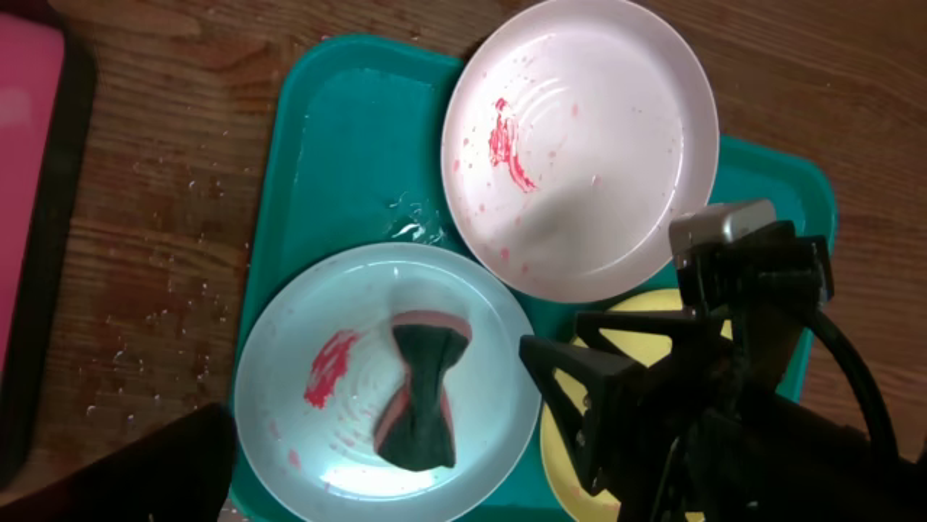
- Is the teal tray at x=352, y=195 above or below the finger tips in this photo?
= above
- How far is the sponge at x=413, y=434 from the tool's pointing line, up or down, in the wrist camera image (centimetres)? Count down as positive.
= 14.3
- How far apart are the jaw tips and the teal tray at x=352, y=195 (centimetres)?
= 21.9
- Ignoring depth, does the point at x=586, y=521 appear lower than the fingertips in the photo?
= yes
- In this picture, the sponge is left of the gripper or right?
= left
